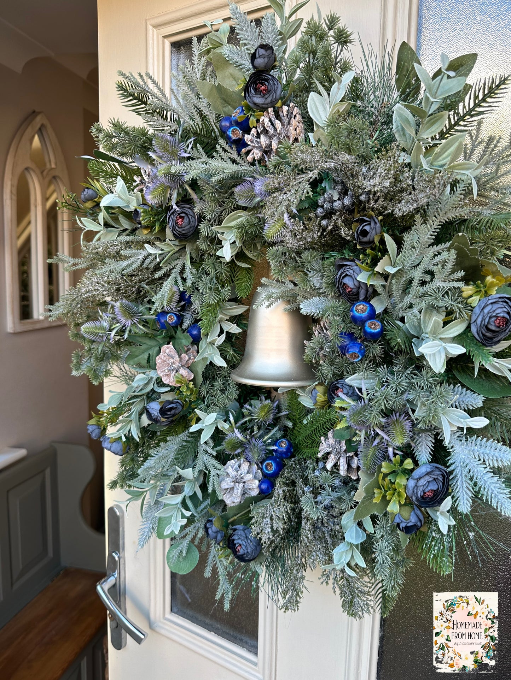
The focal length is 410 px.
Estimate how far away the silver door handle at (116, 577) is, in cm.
99.5
